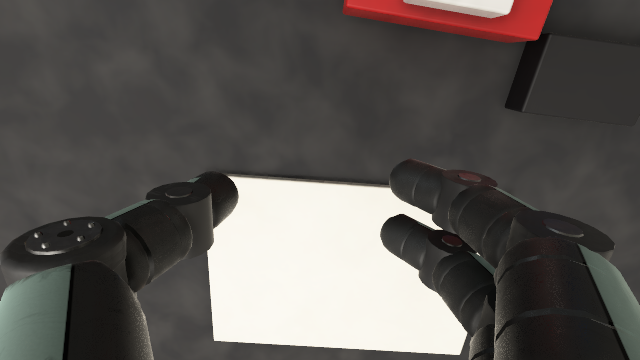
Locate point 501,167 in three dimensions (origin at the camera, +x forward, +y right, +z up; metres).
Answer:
(0.270, 0.162, 0.011)

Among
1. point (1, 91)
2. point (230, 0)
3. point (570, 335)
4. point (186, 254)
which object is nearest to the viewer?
point (570, 335)

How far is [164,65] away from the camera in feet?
0.784

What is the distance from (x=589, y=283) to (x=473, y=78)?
0.218 metres

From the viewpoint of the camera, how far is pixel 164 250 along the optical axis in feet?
0.335

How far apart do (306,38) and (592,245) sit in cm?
21.4

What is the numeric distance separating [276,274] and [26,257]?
243mm

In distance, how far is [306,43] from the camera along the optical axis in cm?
23.3

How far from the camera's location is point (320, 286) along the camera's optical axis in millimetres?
309

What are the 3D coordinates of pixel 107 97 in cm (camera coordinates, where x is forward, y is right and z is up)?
(24.8, -17.4, 6.8)

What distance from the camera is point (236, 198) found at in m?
0.147

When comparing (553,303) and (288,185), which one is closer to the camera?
(553,303)

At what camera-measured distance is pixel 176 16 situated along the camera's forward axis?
22.6 centimetres

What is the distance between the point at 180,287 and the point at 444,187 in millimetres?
301

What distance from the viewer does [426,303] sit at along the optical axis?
12.48 inches

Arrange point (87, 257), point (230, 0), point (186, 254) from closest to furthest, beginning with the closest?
point (87, 257), point (186, 254), point (230, 0)

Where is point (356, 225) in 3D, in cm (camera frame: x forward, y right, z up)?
(28.3, 3.4, -4.3)

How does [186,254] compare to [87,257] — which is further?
[186,254]

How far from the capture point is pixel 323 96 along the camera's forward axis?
24.7 cm

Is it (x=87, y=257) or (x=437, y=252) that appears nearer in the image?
(x=87, y=257)

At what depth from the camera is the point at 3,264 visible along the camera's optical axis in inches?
2.90

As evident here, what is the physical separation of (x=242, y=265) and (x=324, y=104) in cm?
17.5

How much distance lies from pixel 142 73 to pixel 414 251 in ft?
0.794
